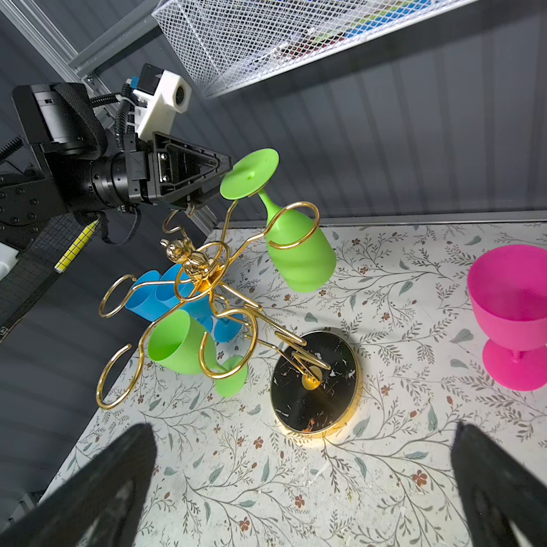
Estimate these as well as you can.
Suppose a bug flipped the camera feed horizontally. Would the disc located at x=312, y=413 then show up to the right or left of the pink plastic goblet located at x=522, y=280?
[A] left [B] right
[B] right
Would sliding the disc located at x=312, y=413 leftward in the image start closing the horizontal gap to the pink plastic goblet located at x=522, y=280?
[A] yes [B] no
[B] no
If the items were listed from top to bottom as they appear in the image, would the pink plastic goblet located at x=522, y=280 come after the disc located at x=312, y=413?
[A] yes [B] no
[B] no
